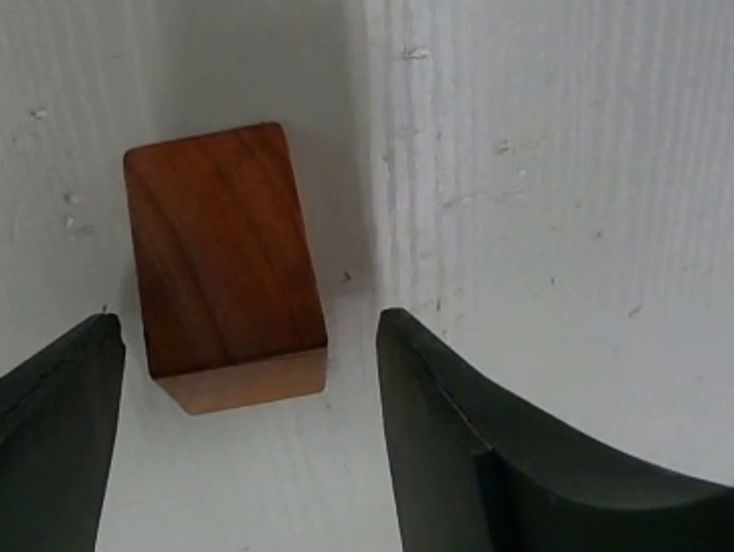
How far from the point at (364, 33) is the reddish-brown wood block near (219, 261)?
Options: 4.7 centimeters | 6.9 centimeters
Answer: 4.7 centimeters
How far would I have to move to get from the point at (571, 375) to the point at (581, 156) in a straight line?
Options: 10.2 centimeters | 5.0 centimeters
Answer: 5.0 centimeters
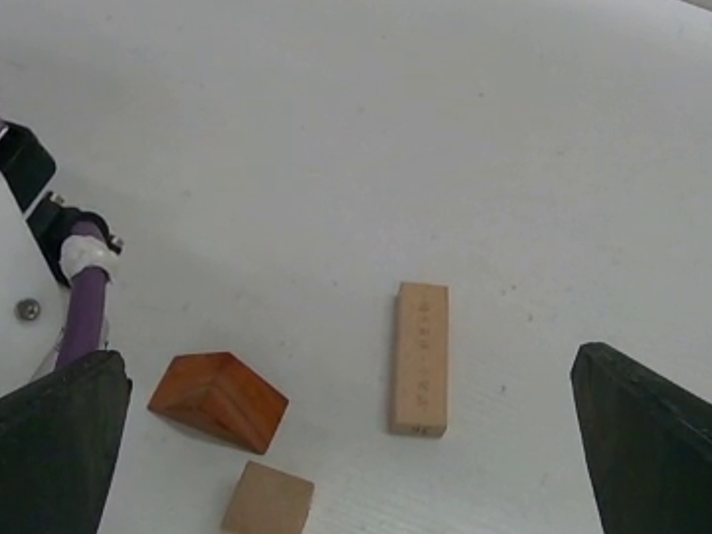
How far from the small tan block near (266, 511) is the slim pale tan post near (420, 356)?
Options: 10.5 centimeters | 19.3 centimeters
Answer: 10.5 centimeters
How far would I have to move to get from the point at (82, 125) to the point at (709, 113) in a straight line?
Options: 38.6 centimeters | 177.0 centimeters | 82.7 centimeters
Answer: 38.6 centimeters
